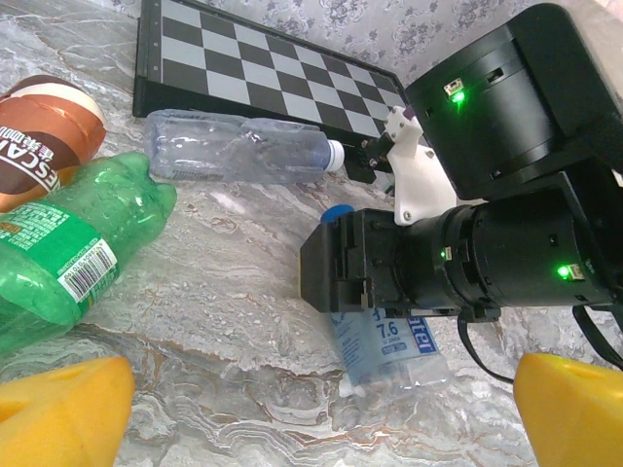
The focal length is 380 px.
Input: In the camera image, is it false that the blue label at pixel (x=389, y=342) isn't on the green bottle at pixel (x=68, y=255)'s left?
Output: no
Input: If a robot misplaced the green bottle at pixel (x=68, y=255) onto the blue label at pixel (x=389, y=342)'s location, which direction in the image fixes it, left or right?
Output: left
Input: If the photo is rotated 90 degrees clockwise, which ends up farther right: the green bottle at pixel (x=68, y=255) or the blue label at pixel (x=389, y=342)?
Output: the green bottle
